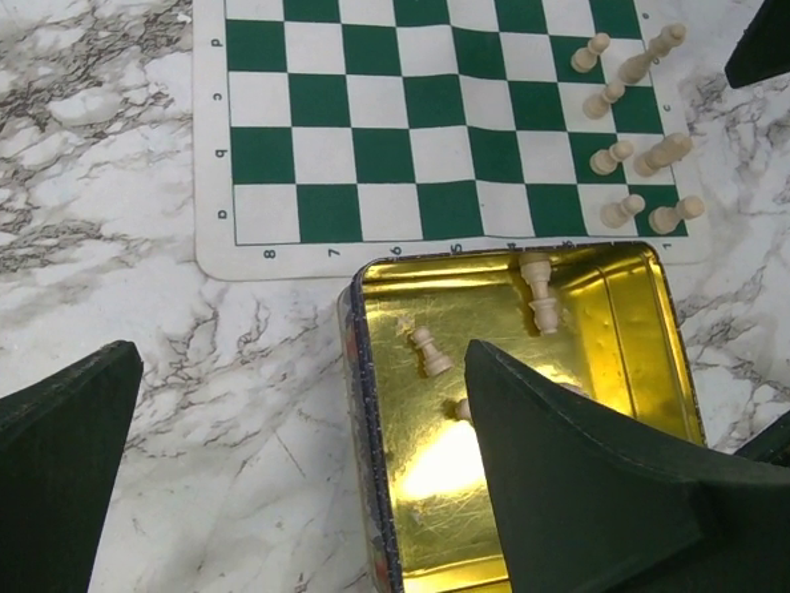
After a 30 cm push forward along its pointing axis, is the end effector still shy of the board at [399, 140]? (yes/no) no
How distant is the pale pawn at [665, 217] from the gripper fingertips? roughly 31.9 cm
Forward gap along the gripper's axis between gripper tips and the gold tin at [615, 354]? Roughly 10.5 cm.
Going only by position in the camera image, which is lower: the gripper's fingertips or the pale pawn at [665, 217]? The gripper's fingertips are lower in the camera image.
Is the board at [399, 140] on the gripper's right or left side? Right, I think.
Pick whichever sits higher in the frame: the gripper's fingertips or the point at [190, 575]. The gripper's fingertips are higher in the frame.
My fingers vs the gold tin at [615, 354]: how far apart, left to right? Probably 18.0 cm to the right.
